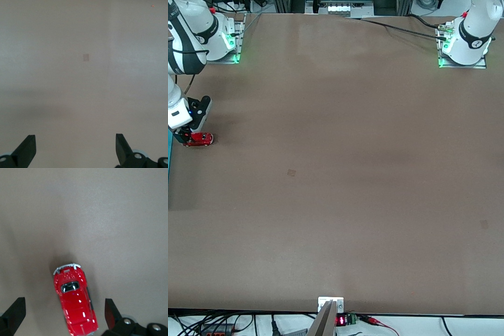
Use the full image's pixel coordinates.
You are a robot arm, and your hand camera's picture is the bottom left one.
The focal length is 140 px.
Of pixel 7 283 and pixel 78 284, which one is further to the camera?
pixel 7 283

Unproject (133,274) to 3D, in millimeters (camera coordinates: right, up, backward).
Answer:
(76, -35, -215)

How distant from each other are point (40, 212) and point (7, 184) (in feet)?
0.186

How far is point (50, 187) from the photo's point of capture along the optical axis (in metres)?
0.185

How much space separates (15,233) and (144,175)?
0.202 m

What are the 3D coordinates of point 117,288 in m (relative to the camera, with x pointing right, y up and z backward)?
(0.052, -0.057, -0.216)

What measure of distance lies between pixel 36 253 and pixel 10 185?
10.1cm

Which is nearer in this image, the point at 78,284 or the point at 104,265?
the point at 78,284

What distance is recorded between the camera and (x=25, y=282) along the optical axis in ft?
0.657

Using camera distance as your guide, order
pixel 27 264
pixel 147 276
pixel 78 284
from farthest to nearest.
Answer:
pixel 147 276, pixel 27 264, pixel 78 284

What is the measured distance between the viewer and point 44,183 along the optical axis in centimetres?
18.4

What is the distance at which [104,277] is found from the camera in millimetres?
211

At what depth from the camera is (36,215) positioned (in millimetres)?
189

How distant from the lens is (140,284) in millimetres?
218

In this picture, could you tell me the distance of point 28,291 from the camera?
0.203 metres

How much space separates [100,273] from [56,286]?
0.226 ft

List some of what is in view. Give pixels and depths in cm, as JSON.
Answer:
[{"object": "red beetle toy", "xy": [74, 302], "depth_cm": 17.5}]

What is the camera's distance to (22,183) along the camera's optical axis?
18.1cm
